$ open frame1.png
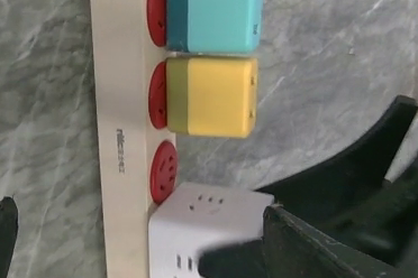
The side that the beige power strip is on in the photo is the left.
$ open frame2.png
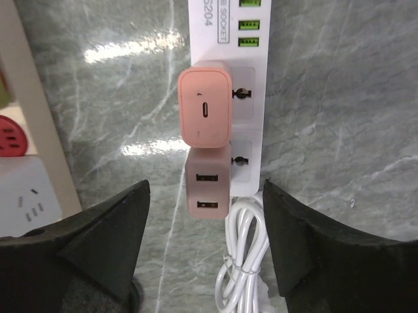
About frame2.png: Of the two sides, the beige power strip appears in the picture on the left.
